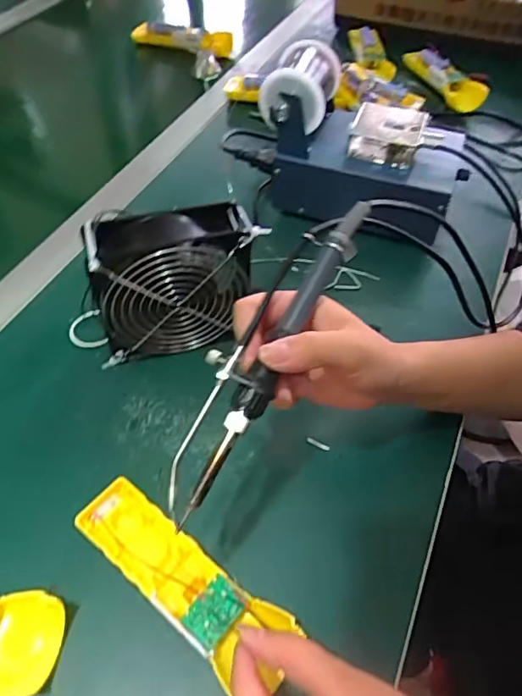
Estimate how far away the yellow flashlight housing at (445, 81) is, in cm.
71.4
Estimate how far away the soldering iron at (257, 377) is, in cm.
29.5
